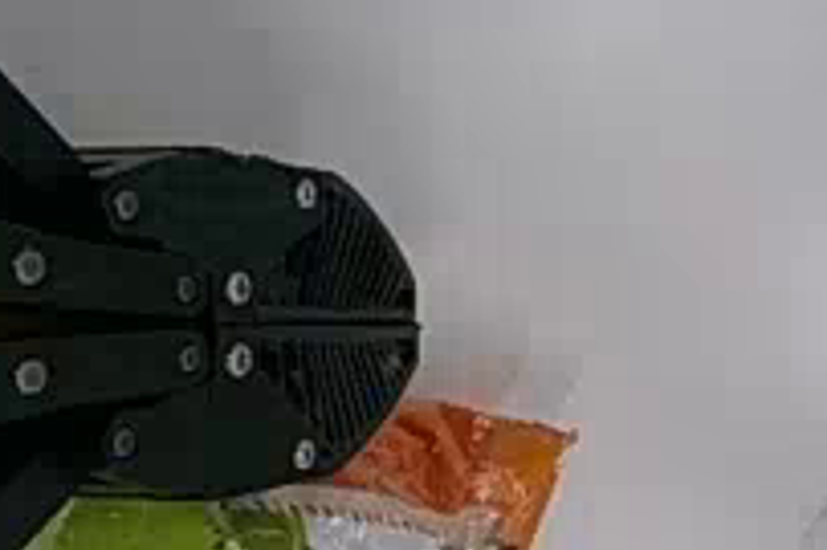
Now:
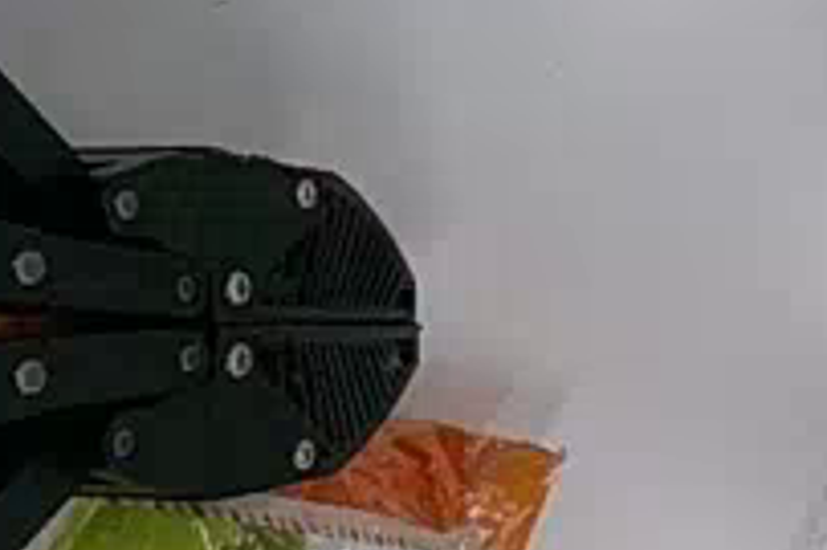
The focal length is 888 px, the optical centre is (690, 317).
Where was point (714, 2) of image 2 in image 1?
[665, 111]
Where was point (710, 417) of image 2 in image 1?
[664, 504]
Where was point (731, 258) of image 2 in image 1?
[684, 351]
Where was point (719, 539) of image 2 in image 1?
out of view
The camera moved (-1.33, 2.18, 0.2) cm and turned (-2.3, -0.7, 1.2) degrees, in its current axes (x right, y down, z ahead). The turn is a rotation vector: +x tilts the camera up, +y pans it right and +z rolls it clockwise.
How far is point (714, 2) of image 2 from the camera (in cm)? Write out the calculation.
Match in image 1: (665, 111)
Lens distortion: small
Corrected for the turn = (665, 111) rotated by (2.3, 0.7, -1.2) degrees = (671, 74)
Shift in y = 74 − 2 = 72 px
Pixels from centre = 74 − 317 = -243 px
Depth = (focal length × move down − pixels from centre × move ahead) / shift = (888 × 2.18 − (-243) × 0.2) / 72 = (1935.84 − (-48.6)) / 72 = 1984.44 / 72 = 27.6 cm
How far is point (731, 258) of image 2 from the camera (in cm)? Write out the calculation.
Match in image 1: (684, 351)
Lens distortion: small
Corrected for the turn = (684, 351) rotated by (2.3, 0.7, -1.2) degrees = (695, 315)
Shift in y = 315 − 258 = 57 px
Pixels from centre = 315 − 317 = -2 px
Depth = (focal length × move down − pixels from centre × move ahead) / shift = (888 × 2.18 − (-2) × 0.2) / 57 = (1935.84 − (-0.4)) / 57 = 1936.24 / 57 = 34.0 cm
